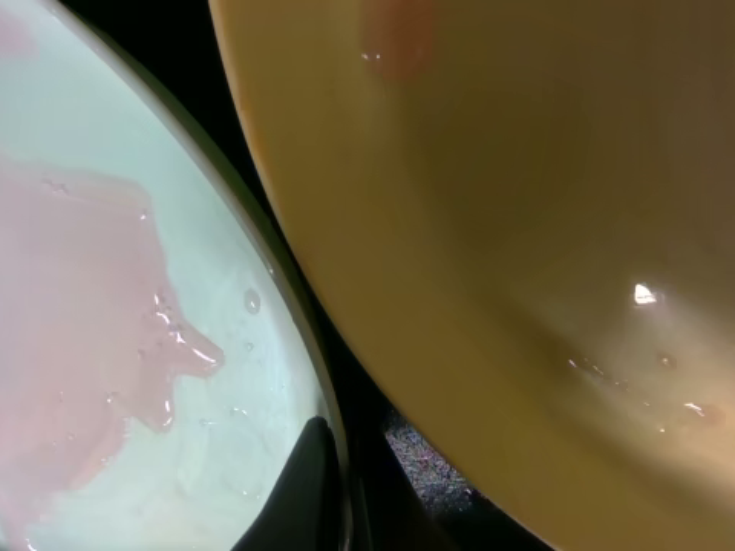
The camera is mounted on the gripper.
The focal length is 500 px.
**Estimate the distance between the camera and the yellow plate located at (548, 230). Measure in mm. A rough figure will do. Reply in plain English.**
Depth: 71mm.

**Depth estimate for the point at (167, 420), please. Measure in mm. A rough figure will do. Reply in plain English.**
The camera is 101mm from the point at (167, 420).

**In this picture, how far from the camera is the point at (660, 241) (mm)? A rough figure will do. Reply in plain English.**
I'd estimate 70mm.

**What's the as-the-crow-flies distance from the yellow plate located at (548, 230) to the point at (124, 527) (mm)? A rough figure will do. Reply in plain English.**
116mm

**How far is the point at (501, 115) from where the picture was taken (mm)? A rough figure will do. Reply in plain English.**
The point at (501, 115) sits about 67mm away.

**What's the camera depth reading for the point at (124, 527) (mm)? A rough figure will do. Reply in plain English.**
Roughly 115mm.

